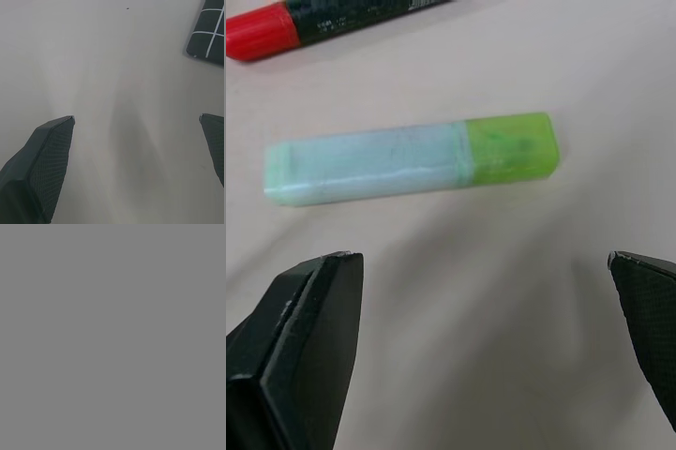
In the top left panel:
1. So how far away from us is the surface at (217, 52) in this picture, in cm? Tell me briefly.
From the viewpoint of this photo, the surface at (217, 52) is 17.8 cm away.
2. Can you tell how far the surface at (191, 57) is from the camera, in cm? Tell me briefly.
The surface at (191, 57) sits 18.9 cm from the camera.
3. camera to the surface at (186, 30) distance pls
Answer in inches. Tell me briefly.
Relative to the camera, the surface at (186, 30) sits at a depth of 8.2 in.
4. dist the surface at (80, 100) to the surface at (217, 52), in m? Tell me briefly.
Measured in 3D, the distance from the surface at (80, 100) to the surface at (217, 52) is 0.143 m.
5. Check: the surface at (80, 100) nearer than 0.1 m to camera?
no
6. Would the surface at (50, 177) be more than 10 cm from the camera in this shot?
no
